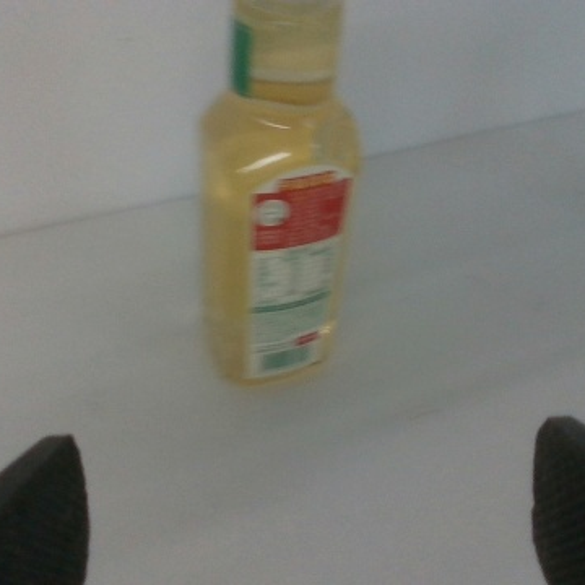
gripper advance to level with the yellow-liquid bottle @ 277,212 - 190 millimeters.
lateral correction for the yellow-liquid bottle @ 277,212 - 10 millimeters left.
